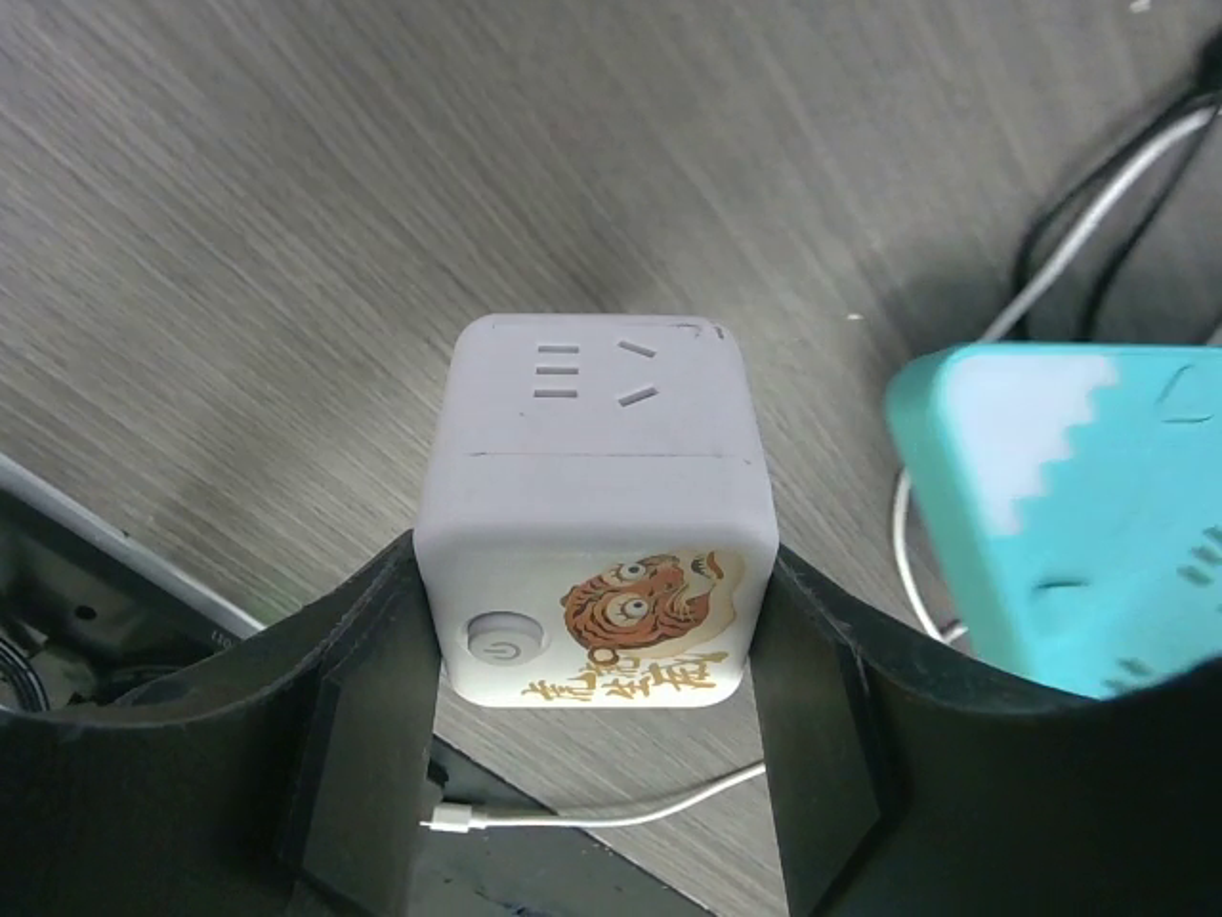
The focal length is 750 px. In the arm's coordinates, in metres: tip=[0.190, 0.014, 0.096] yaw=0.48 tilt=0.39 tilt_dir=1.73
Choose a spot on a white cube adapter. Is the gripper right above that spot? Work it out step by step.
White cube adapter: pixel (598, 516)
Going straight down, the gripper lands at: (595, 554)
Error right in the image ~ -0.003 m
Error up in the image ~ 0.026 m
Image right, in the arm's axes = (cos(yaw), sin(yaw)) = (cos(0.48), sin(0.48)) = (0.887, 0.462)
Image up, in the arm's axes = (-sin(yaw), cos(yaw)) = (-0.462, 0.887)
Move = error right * image right + error up * image up = -0.003 * (0.887, 0.462) + 0.026 * (-0.462, 0.887) = (-0.015, 0.022) m
Goal = tip + move = (0.190, 0.014) + (-0.015, 0.022) = (0.175, 0.036) m
Distance to move = sqrt((-0.015)**2 + 0.022**2) = 0.027 m
Lined up (within 0.02 m)? 0.027 >= 0.02, so no
